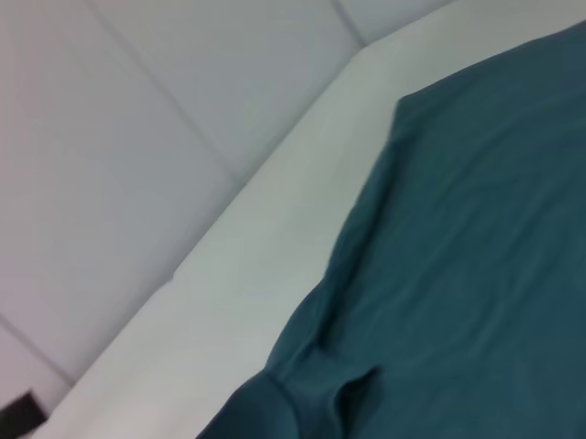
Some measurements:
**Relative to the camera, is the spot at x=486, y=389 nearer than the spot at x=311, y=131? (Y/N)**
Y.

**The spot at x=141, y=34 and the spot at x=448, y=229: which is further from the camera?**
The spot at x=141, y=34.

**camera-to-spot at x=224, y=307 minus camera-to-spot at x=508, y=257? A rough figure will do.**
28 cm.

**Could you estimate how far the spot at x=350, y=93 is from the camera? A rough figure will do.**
107 cm.

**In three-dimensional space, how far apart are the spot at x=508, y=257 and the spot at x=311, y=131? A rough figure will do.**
62 cm.

